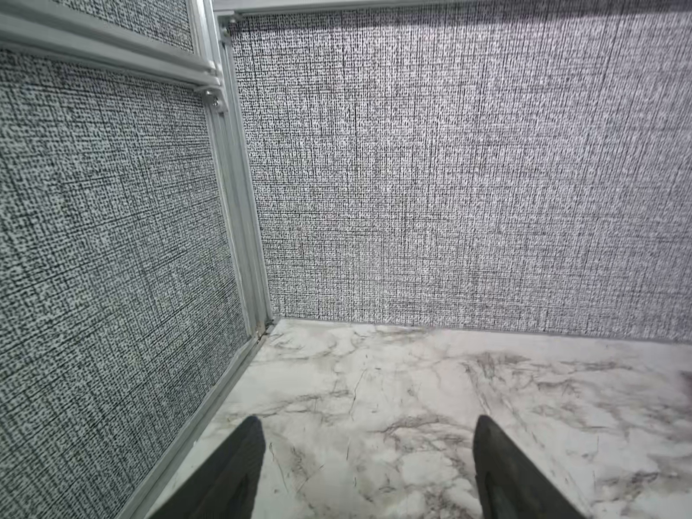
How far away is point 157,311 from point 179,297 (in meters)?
0.038

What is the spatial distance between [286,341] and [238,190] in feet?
0.842

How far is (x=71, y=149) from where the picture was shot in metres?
0.289

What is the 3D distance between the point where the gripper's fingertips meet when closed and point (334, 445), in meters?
0.276

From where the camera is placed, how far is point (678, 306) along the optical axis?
45.7cm

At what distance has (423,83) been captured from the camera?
0.426 meters

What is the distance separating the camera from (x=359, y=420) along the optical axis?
354 millimetres

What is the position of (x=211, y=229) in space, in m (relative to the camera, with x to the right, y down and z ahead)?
(-0.215, -0.044, 0.485)

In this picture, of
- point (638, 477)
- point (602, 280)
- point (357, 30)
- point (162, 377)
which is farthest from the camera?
point (602, 280)

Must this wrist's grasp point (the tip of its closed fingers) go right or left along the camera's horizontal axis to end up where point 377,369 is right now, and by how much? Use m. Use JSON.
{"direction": "right", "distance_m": 0.044}

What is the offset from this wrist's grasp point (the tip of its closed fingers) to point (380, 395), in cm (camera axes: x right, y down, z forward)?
(4.3, 11.9, 29.3)

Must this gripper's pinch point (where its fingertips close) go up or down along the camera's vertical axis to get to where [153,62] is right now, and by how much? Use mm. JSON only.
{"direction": "up", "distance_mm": 253}

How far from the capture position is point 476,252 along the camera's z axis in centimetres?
50.0

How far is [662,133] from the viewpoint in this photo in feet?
1.283

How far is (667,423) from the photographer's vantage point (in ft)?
1.038

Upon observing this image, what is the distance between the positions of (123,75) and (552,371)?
2.095 feet

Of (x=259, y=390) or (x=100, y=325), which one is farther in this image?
(x=259, y=390)

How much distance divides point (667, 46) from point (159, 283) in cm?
72.2

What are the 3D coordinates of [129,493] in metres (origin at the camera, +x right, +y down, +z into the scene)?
(-0.248, 0.252, 0.345)

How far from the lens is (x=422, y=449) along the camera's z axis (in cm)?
31.4

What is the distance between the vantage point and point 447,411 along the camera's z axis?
0.356m

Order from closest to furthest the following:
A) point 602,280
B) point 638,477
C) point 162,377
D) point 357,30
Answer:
point 638,477 → point 162,377 → point 357,30 → point 602,280

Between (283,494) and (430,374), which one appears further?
(430,374)

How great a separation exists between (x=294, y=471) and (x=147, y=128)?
0.403 meters

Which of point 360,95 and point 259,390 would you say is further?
point 360,95

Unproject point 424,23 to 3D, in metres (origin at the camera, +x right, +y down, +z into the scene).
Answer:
(0.110, -0.303, 0.399)

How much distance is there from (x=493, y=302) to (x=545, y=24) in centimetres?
39.6
